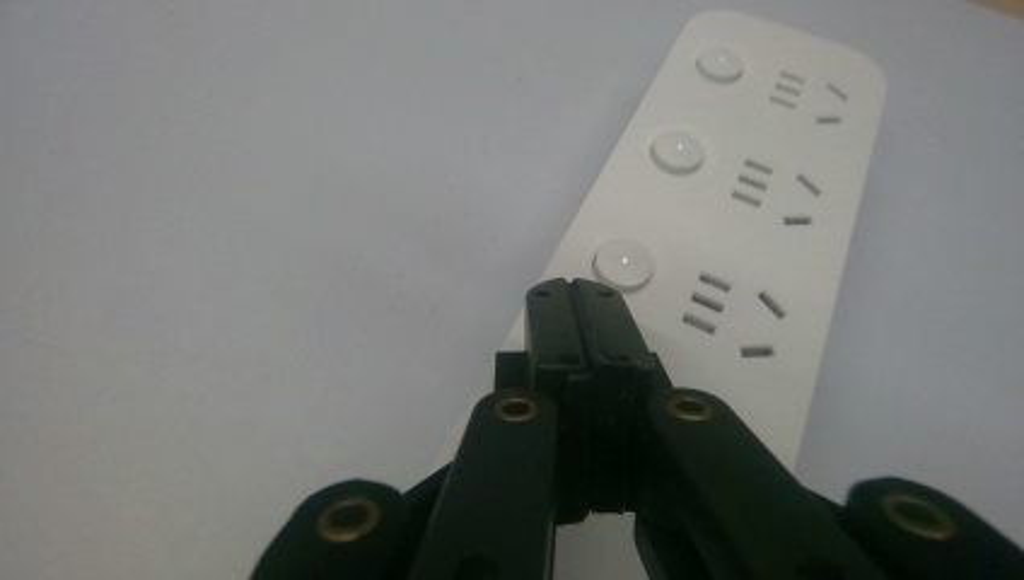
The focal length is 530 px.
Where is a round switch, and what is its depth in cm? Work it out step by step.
Pixel: (624, 259)
Edge pixels: (603, 244), (642, 283)
Size in pixels = √((642 - 603)² + (283 - 244)²) = 55 px
Physical size ≈ 1.5 cm
Distance = focal length · physical size / size in pixels = 530 · 1.5 / 55 = 14.5 cm
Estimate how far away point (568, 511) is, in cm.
7.8
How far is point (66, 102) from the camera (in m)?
0.202
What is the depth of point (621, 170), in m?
0.157
